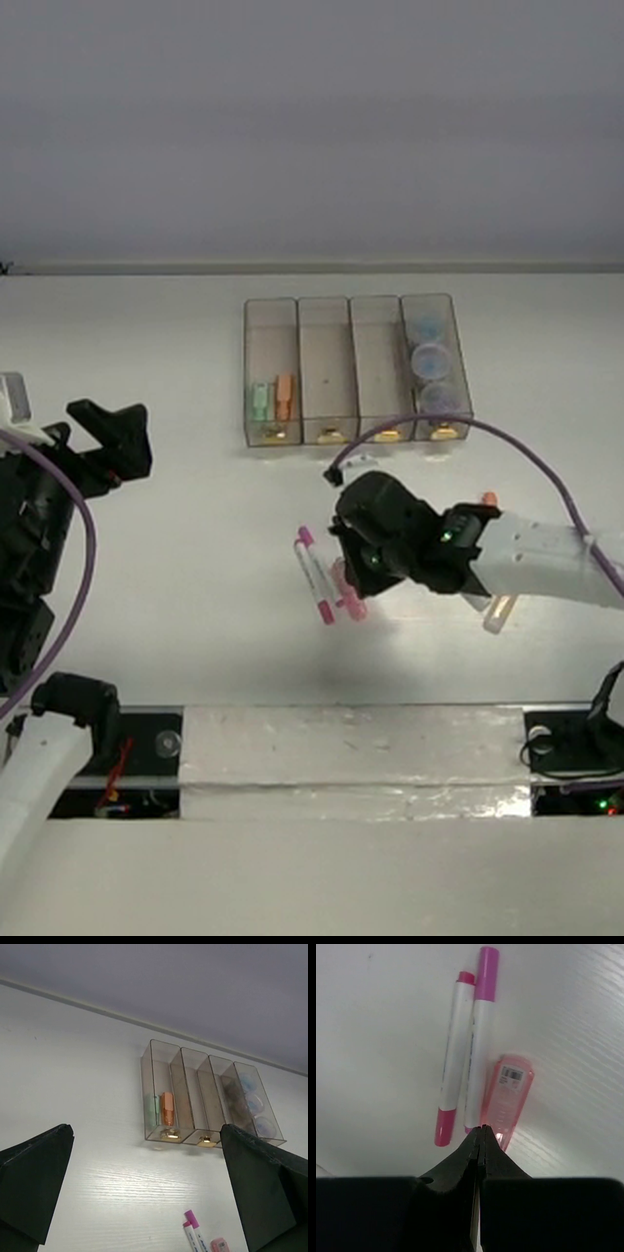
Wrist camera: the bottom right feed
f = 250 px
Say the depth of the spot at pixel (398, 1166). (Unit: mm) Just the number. 218
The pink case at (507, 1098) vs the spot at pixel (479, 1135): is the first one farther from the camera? yes
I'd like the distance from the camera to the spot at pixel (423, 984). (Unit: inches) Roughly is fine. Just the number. 7
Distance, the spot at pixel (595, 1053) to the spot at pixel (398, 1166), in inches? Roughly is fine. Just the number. 7
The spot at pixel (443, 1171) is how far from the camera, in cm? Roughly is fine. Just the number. 8
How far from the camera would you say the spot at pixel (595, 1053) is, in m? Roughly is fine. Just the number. 0.15
